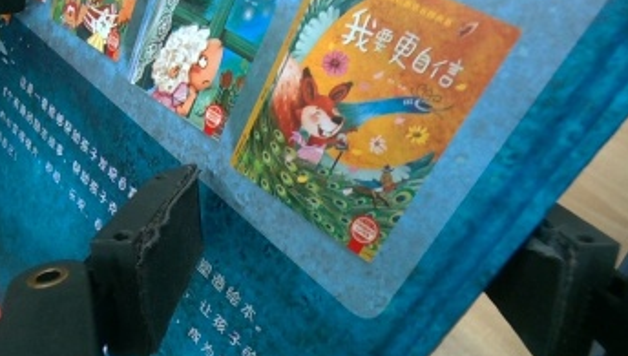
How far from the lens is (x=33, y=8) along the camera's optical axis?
14.6 centimetres

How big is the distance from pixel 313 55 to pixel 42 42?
0.390 ft

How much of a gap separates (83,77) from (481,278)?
0.14 metres

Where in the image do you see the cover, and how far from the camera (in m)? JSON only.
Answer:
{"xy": [384, 62], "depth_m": 0.087}

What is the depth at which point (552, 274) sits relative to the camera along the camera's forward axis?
0.07 metres

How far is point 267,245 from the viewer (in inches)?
3.53

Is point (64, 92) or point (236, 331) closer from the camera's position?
point (236, 331)

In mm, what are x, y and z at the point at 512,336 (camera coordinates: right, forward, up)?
(105, 217, -84)

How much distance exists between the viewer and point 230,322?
0.321 feet

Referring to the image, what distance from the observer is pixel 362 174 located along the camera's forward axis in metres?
0.09

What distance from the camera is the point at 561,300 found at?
0.07 metres

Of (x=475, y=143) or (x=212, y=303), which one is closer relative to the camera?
(x=475, y=143)

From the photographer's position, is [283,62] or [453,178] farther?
[283,62]

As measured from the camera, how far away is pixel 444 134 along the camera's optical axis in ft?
0.23

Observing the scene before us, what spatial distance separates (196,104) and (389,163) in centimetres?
6.1

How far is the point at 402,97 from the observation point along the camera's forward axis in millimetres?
87

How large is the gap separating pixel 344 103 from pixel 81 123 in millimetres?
105

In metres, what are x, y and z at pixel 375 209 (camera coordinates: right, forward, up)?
(0.013, 0.083, -0.006)
